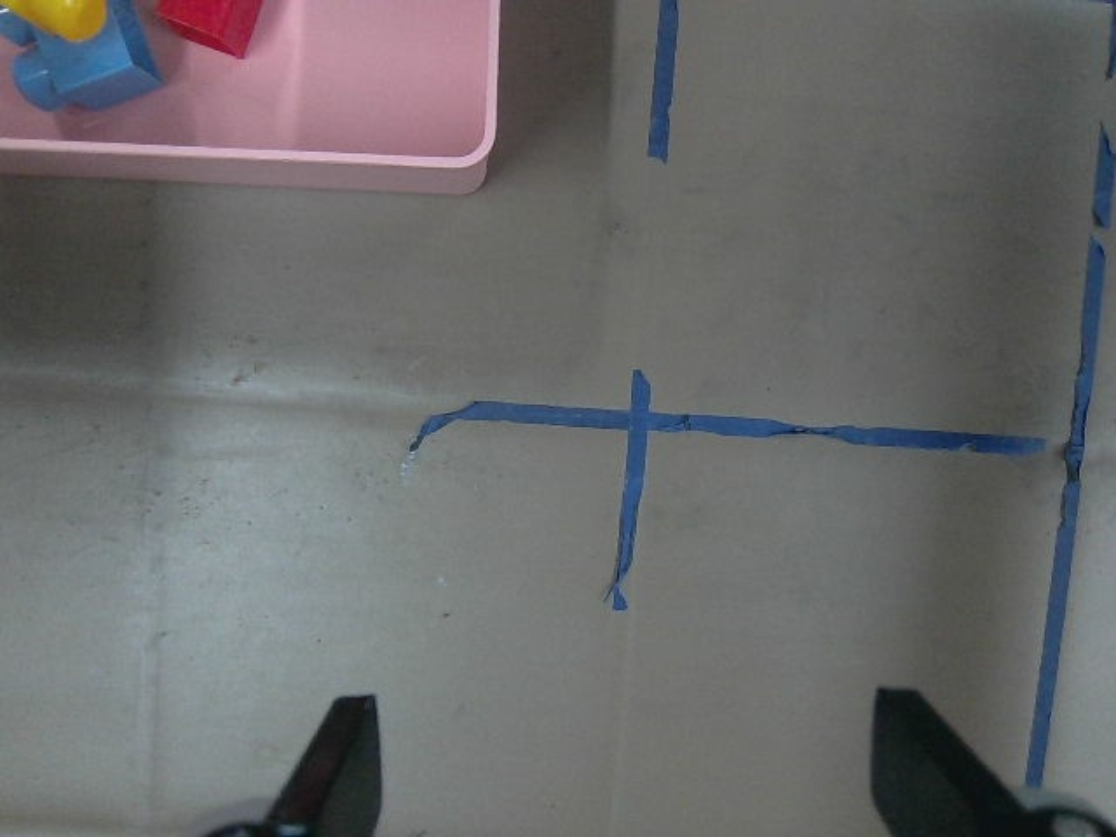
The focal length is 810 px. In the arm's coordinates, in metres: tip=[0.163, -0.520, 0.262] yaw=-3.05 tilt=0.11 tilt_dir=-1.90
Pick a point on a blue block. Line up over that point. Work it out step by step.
Blue block: at (95, 74)
Spot straight below the gripper: (564, 523)
Offset right in the image ≈ -0.210 m
Offset up in the image ≈ 0.216 m
Image right, in the arm's axes = (cos(yaw), sin(yaw)) = (cos(-3.05), sin(-3.05)) = (-0.996, -0.091)
Image up, in the arm's axes = (-sin(yaw), cos(yaw)) = (0.091, -0.996)
Move = offset right · image right + offset up · image up = -0.210 · (-0.996, -0.091) + 0.216 · (0.091, -0.996) = (0.229, -0.196) m
Goal = tip + move = (0.163, -0.520) + (0.229, -0.196) = (0.392, -0.716) m
Length of the move = √(0.229² + (-0.196)²) = 0.301 m
Lined up before the move (within 0.02 m)? 0.301 ≥ 0.02, so no
